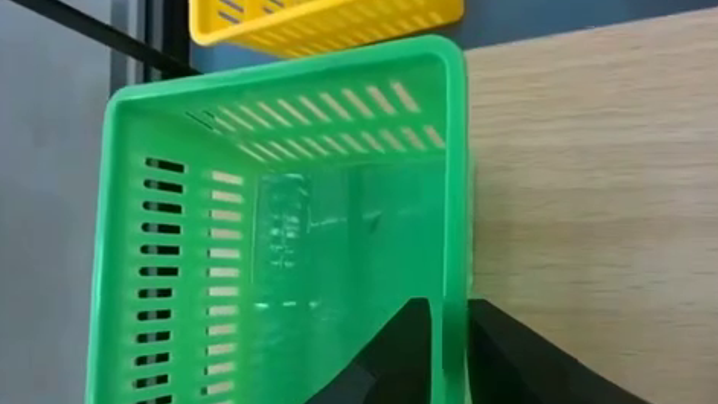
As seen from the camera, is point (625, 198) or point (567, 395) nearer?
point (567, 395)

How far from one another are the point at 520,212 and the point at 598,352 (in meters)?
0.054

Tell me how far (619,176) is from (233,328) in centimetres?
14.6

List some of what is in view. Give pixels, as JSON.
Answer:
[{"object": "green mesh basket", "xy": [273, 244]}]

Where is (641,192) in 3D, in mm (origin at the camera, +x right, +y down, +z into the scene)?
(92, -3, 154)

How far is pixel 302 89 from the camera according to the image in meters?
0.141

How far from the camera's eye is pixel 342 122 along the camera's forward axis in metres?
0.155

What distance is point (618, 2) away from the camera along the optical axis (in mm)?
194

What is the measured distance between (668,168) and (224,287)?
158 millimetres

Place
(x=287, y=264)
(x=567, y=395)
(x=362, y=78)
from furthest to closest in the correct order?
(x=287, y=264)
(x=362, y=78)
(x=567, y=395)

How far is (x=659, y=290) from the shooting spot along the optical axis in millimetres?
149

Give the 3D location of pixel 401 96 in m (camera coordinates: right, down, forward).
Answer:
(0.012, -0.029, 0.137)

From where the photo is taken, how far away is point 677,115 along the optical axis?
0.493 feet

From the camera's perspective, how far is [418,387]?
0.066 meters

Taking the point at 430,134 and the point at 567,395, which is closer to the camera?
the point at 567,395

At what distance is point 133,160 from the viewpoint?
0.531 ft

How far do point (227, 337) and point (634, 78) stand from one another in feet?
0.549

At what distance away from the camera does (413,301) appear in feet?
0.331
